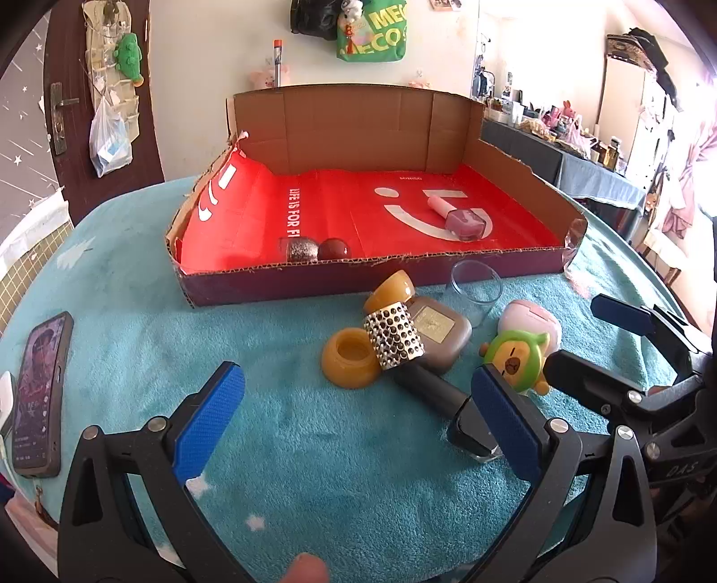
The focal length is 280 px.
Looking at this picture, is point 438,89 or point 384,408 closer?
point 384,408

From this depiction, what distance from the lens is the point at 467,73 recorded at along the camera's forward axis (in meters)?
1.120

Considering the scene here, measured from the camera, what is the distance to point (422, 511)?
0.098 meters

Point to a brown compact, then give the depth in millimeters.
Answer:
(439,332), 162 millimeters

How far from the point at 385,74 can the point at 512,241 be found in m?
1.318

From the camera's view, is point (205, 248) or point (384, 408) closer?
point (384, 408)

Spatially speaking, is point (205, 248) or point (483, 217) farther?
point (483, 217)

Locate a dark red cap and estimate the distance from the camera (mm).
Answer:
[335,250], 210 mm

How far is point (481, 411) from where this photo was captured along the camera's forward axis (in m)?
0.094

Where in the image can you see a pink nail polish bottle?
(462, 220)

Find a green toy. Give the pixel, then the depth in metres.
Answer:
(516,357), 0.134 metres

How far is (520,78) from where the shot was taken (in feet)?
3.711

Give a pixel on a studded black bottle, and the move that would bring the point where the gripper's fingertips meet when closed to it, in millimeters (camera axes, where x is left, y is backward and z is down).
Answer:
(403, 350), offset (-24, -5, -3)

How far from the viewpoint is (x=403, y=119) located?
347 millimetres

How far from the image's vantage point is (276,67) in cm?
91.3

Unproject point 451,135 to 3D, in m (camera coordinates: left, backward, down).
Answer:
(-0.151, -0.371, -0.237)

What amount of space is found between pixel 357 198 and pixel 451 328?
0.690ft

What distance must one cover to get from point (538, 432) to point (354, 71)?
1494mm

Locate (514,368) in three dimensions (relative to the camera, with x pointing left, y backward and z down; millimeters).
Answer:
(-89, -133, 47)

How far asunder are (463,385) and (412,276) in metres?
0.085

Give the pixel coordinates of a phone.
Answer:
(41, 395)

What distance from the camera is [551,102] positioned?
4.051ft

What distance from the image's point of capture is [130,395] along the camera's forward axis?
0.126 metres
